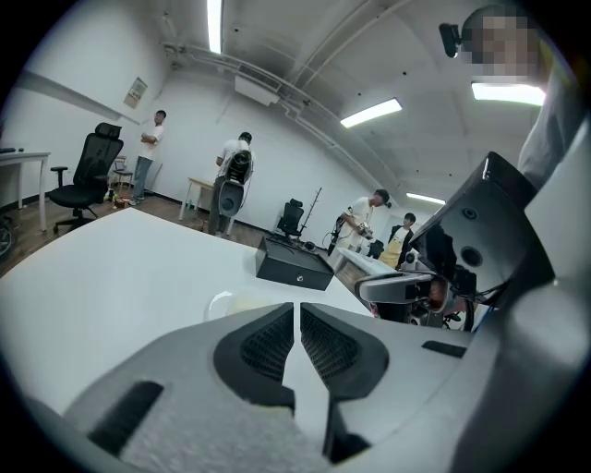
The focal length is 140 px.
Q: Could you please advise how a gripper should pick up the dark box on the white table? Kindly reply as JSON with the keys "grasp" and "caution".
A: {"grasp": "Close the jaws on a rim or edge if one fits between them, or otherwise push the box or use two hands, keeping it level.", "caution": "It may be heavy or have loose contents, so lift slowly and check that the lid stays shut."}
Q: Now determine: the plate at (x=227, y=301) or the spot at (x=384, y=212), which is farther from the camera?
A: spot at (x=384, y=212)
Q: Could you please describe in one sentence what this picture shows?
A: A fisheye view past a gripper's black jaws shows a white table with a dark box on it, in a white-walled room where several people are standing near other tables and office chairs.
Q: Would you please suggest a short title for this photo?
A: Gripper's view of a busy workroom
